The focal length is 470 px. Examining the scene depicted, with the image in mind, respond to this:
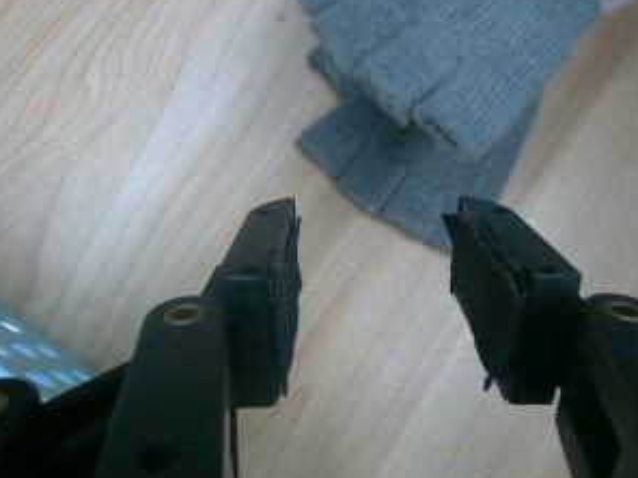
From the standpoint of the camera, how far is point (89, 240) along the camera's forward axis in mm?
197

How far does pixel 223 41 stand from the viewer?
222 millimetres

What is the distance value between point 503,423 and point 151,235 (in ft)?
0.55

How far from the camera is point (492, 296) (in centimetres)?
8.7

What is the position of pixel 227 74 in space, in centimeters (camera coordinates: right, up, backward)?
(-4.2, 7.6, -21.8)

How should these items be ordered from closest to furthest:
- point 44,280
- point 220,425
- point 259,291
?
1. point 220,425
2. point 259,291
3. point 44,280

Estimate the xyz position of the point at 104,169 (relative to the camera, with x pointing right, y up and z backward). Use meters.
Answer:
(-0.091, 0.030, -0.204)

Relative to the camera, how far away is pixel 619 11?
247mm

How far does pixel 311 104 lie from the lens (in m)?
0.22

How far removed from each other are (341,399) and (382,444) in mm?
25

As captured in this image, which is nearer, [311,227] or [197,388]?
[197,388]

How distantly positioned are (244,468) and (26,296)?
0.358 feet

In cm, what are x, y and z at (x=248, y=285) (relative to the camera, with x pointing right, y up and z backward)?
(-1.2, -0.8, -8.0)

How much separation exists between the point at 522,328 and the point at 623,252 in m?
0.18

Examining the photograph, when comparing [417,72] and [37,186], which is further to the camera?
[37,186]

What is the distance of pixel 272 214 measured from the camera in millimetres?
108

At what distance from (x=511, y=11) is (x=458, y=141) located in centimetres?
5.3

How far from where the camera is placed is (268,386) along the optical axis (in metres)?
0.08

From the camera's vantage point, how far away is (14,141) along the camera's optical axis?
0.20m

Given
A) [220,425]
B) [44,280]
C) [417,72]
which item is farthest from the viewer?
[44,280]

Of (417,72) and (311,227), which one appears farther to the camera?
(311,227)

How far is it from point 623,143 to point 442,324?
136mm

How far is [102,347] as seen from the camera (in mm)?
188
